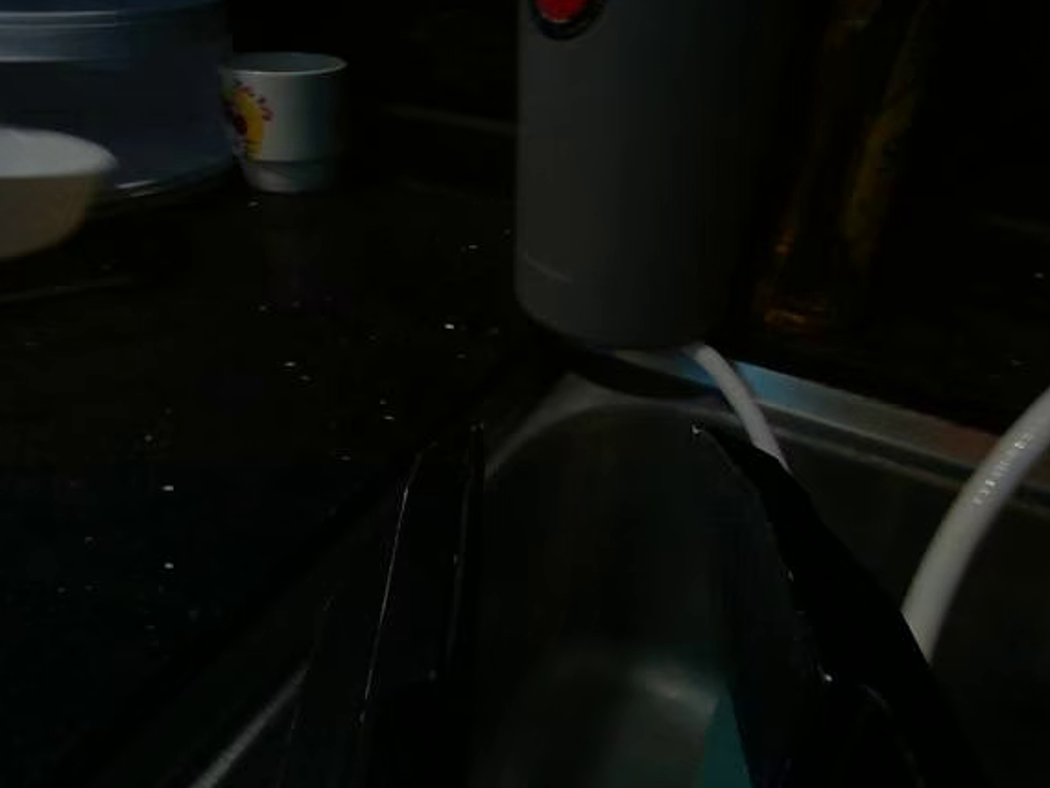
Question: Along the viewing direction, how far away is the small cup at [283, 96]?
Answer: 47.3 centimeters from the camera.

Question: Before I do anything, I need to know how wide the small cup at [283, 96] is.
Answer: Probably around 7.2 centimeters.

